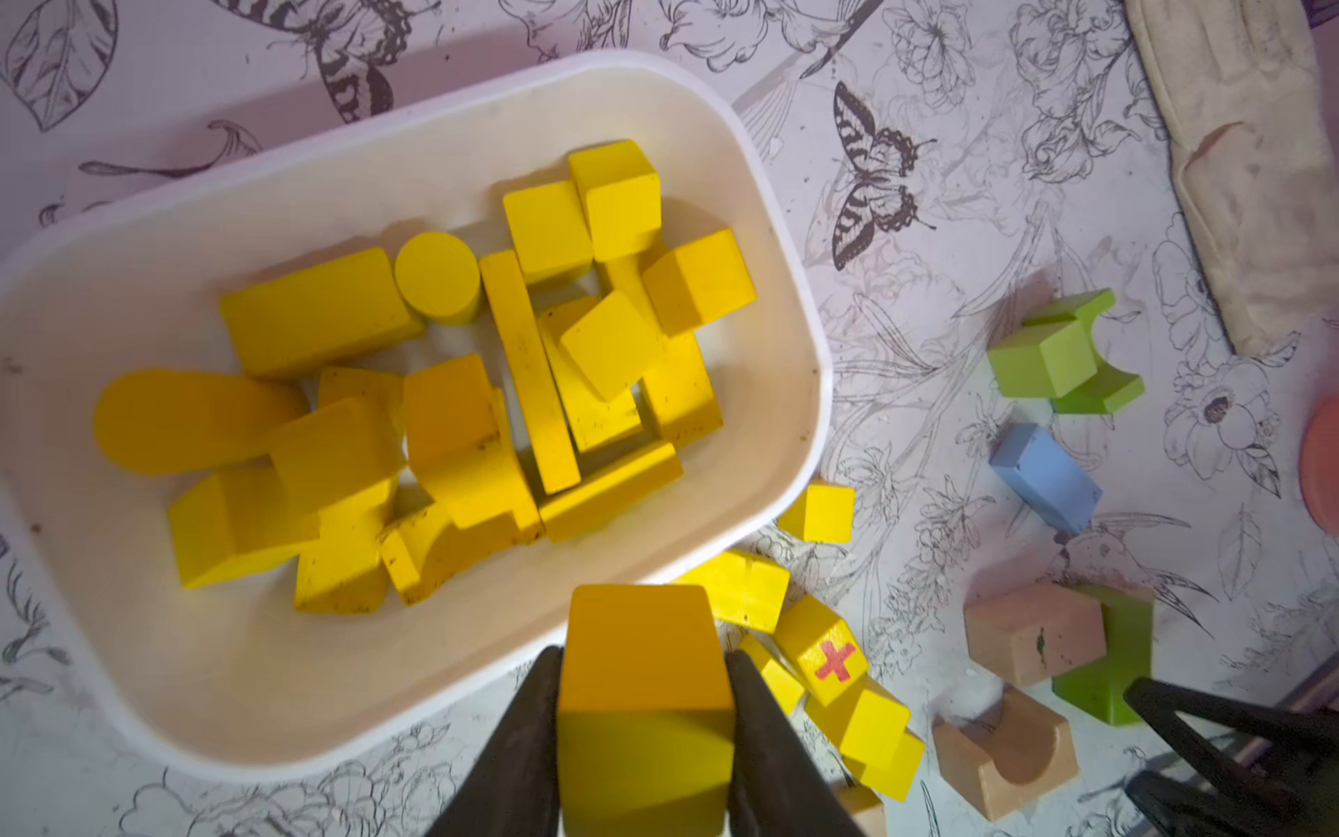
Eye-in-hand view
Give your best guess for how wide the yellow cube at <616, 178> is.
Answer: 3.0 centimeters
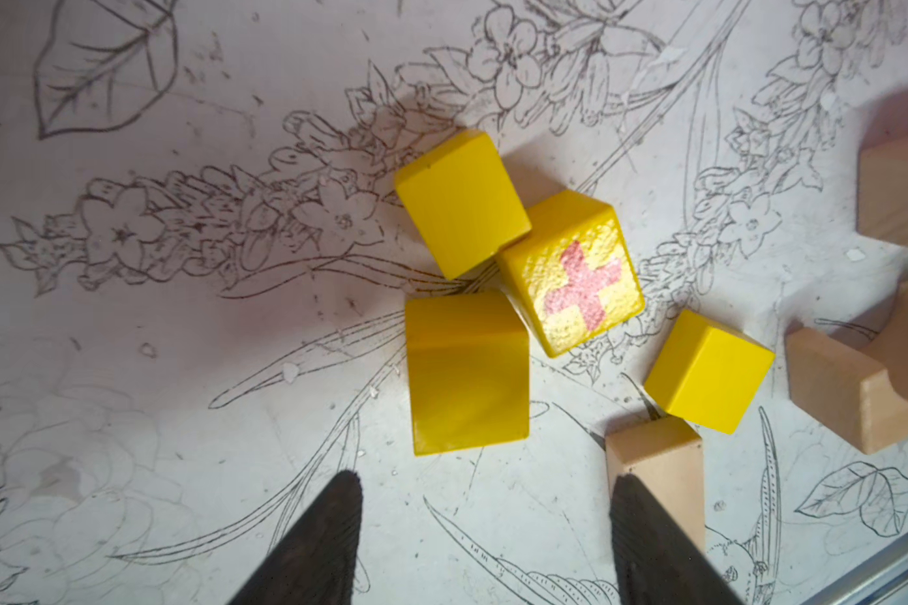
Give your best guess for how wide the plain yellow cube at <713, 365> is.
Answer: 3.3 centimeters
